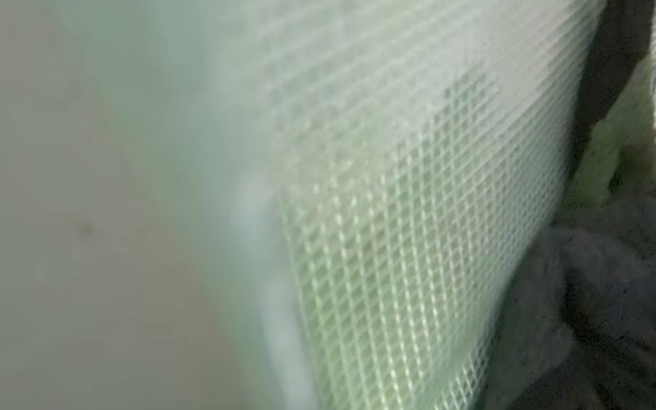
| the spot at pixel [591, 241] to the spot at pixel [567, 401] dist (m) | 0.039 |
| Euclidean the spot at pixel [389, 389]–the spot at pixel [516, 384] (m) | 0.052 |
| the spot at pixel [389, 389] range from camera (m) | 0.098 |
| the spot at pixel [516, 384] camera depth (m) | 0.135 |
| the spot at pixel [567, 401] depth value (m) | 0.131 |
